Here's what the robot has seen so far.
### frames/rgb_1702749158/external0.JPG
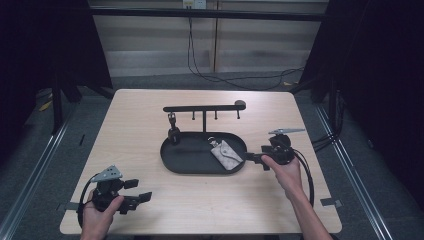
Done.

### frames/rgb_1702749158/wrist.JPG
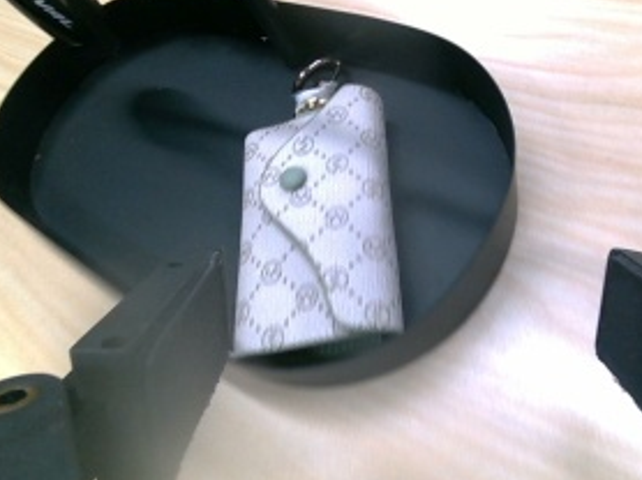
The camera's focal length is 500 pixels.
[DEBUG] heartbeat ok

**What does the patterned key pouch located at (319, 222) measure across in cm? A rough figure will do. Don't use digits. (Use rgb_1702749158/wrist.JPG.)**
six centimetres

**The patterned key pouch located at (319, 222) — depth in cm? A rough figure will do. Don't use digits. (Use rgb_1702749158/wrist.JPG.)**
eighteen centimetres

